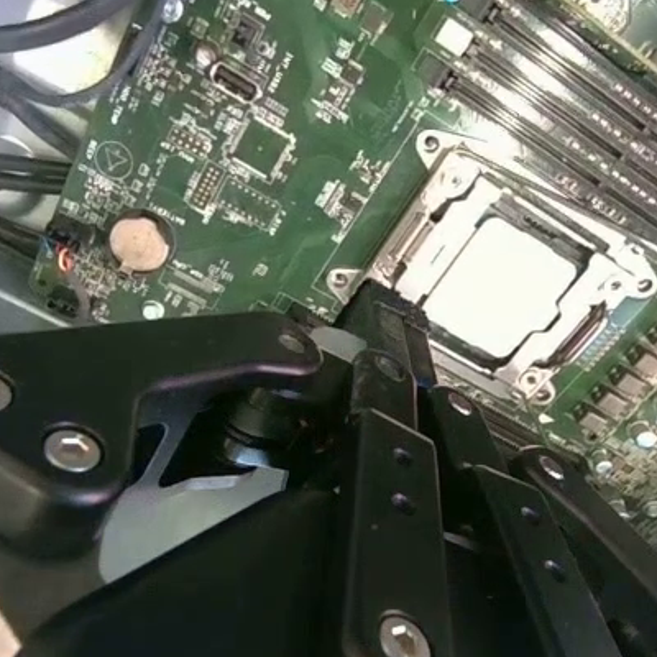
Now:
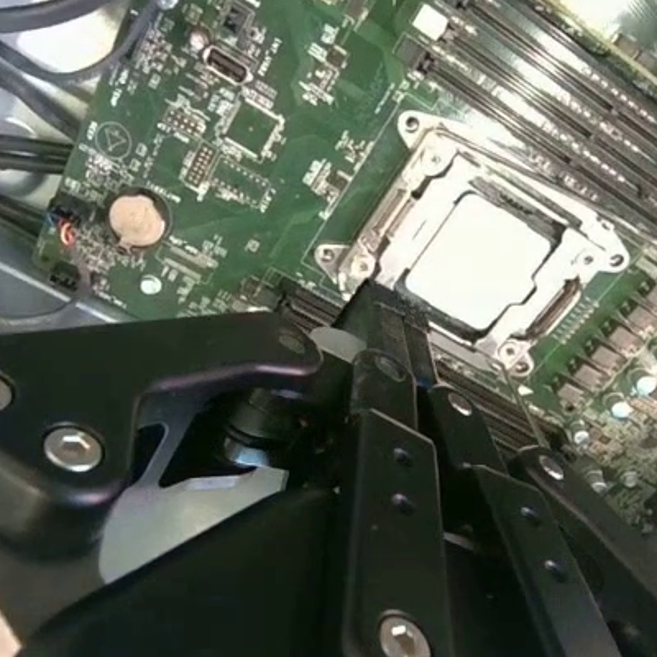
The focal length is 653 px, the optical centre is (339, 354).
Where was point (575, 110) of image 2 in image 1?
[605, 129]
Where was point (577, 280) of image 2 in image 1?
[603, 305]
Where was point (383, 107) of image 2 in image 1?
[401, 126]
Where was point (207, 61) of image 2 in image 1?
[214, 78]
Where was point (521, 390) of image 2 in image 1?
[542, 418]
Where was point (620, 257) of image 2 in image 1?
[648, 281]
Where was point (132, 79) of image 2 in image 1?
[133, 96]
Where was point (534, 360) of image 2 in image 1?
[556, 388]
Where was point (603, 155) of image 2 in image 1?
[634, 176]
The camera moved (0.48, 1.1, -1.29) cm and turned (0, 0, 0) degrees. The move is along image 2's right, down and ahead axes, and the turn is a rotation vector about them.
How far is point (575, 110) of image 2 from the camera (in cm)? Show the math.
In image 1: (605, 129)
Lens distortion: small
Corrected for the turn = (605, 129) rotated by (0, 0, 0) degrees = (605, 129)
Shift in x = 605 − 575 = 30 px
Pixels from centre = 605 − 339 = 266 px
Depth = (focal length × move right − pixels from centre × move ahead) / shift = (653 × 0.48 − 266 × (-1.29)) / 30 = (313.44 − (-343.14)) / 30 = 656.58 / 30 = 21.9 cm
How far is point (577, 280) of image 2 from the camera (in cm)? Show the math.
In image 1: (603, 305)
Lens distortion: small
Corrected for the turn = (603, 305) rotated by (0, 0, 0) degrees = (603, 305)
Shift in x = 603 − 577 = 26 px
Pixels from centre = 603 − 339 = 264 px
Depth = (focal length × move right − pixels from centre × move ahead) / shift = (653 × 0.48 − 264 × (-1.29)) / 26 = (313.44 − (-340.56)) / 26 = 654 / 26 = 25.2 cm
